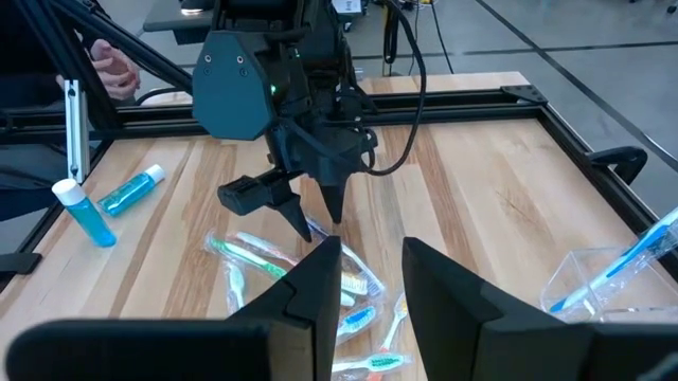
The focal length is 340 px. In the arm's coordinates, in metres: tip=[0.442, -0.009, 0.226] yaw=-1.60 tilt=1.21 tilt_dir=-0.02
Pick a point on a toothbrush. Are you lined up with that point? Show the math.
Toothbrush: pixel (658, 232)
Spot straight below the gripper: below the image
Offset right in the image ≈ 0.242 m
Offset up in the image ≈ 0.114 m
Image right, in the arm's axes = (cos(yaw), sin(yaw)) = (cos(-1.60), sin(-1.60)) = (-0.029, -1.000)
Image up, in the arm's axes = (-sin(yaw), cos(yaw)) = (1.000, -0.029)
Move = offset right × image right + offset up × image up = 0.242 × (-0.029, -1.000) + 0.114 × (1.000, -0.029) = (0.107, -0.245) m
New position = tip + move = (0.442, -0.009) + (0.107, -0.245) = (0.549, -0.254) m
Length of the move = √(0.107² + (-0.245)²) = 0.267 m
Lined up (within 0.02 m)? 0.267 ≥ 0.02, so no
